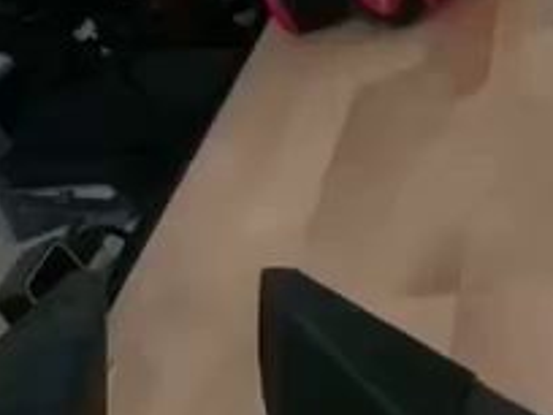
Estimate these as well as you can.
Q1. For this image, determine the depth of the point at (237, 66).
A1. 74.2cm

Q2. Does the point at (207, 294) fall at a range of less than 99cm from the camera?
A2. Yes

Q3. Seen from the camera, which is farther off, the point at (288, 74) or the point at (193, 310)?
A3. The point at (288, 74)

